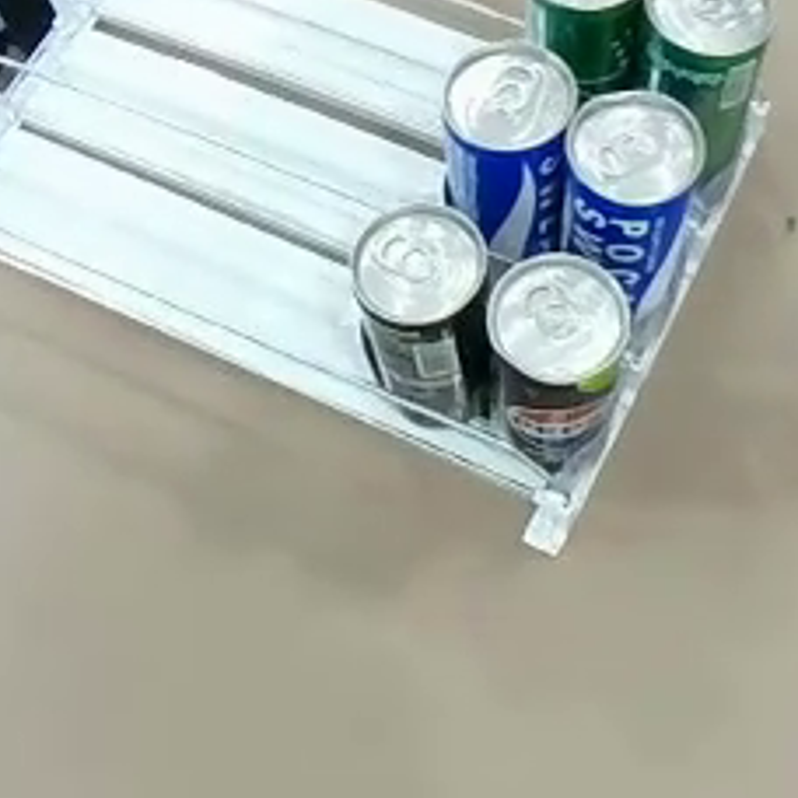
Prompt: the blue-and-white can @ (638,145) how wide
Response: My estimate is 44mm.

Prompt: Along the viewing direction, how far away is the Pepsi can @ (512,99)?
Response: Depth: 464mm.

